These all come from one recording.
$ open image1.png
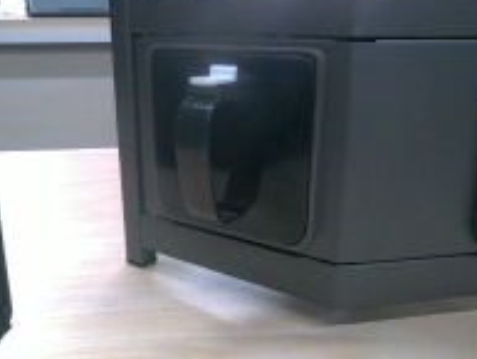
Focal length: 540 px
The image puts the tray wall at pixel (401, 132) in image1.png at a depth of 25.2 cm.
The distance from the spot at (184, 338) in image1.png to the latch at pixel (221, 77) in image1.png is 13.2 cm.
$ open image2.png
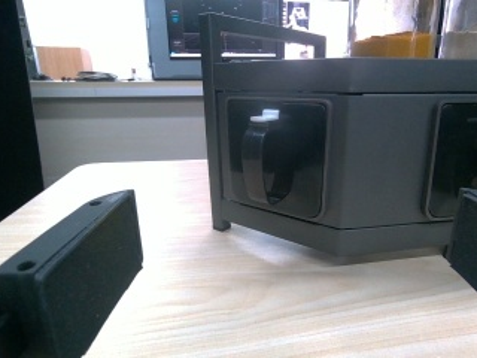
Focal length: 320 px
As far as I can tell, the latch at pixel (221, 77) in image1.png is 26.7 cm from the camera.
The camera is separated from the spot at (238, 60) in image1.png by 26.7 cm.
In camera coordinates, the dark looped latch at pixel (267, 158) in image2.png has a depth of 26.3 cm.
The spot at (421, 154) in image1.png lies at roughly 25.8 cm from the camera.
